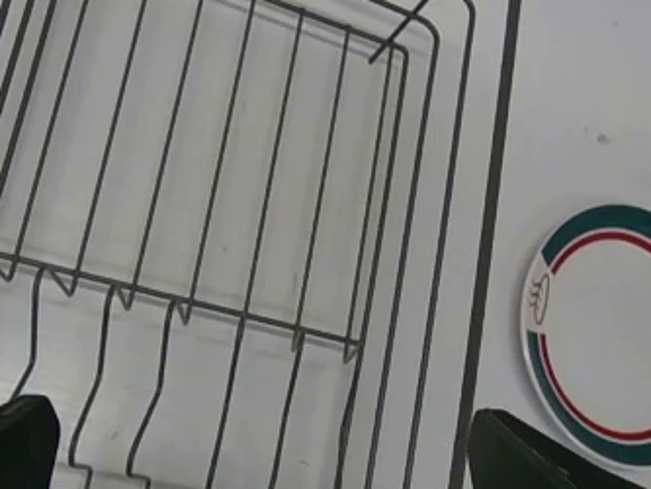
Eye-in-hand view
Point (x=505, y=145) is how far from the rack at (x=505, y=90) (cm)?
approx. 3.3 cm
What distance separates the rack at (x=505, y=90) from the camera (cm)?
approx. 48.2 cm
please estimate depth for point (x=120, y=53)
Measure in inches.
approx. 17.5 in
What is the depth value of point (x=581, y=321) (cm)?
approx. 52.2 cm
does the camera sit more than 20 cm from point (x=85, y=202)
yes
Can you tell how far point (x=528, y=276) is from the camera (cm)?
approx. 51.0 cm
